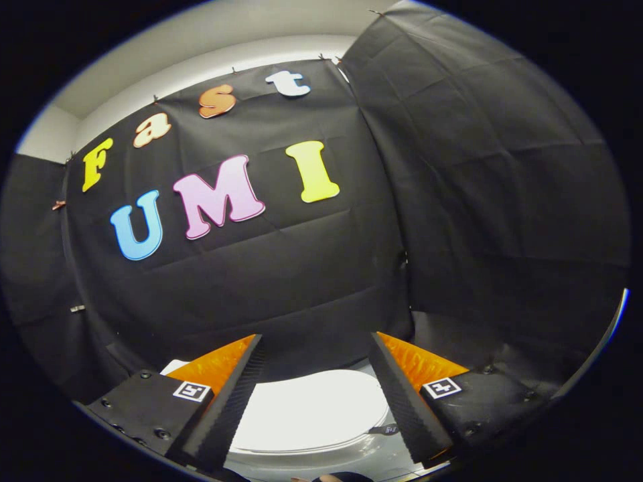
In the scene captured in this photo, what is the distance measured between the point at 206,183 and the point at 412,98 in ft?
3.066

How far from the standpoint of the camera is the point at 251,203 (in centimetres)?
81.1

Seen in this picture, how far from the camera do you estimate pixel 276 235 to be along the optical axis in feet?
2.678

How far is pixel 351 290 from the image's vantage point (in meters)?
0.845

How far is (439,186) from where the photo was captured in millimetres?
722

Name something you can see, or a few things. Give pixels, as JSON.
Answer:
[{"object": "white ceiling strip", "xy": [205, 47]}]

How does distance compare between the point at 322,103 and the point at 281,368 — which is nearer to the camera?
the point at 281,368

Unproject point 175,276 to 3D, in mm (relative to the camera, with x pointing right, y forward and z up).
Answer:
(-595, 744, -161)

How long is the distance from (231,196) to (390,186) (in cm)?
66.8

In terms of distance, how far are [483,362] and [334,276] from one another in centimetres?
74.4

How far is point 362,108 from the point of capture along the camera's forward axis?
890 mm

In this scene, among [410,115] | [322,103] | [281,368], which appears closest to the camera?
[410,115]

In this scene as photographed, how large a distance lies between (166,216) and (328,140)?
31.07 inches

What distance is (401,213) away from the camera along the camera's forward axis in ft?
2.983

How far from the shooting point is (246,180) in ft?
2.671

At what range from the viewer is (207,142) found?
793mm

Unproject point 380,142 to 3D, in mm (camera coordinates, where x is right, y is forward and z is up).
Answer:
(265, 882, 513)

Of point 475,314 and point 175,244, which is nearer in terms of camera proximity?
point 475,314
